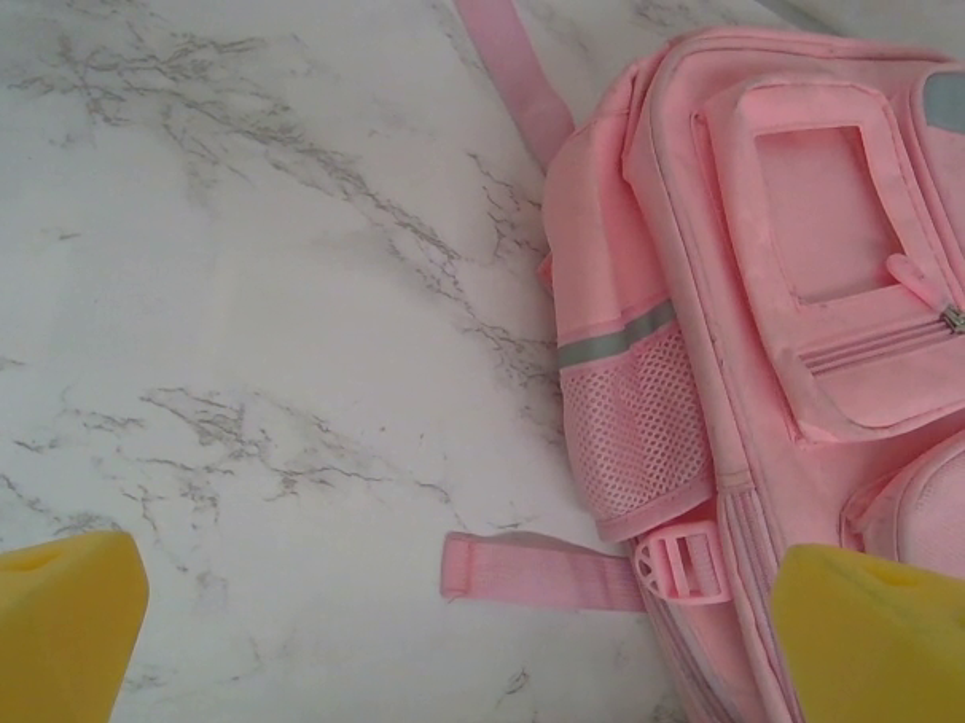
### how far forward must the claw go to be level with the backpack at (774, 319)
6.1 inches

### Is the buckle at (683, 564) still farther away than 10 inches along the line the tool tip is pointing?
no

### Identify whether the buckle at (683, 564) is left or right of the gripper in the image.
right

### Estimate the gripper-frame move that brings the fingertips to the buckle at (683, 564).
right: 3.7 inches; down: 4.4 inches; forward: 5.3 inches

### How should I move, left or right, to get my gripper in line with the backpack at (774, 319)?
right

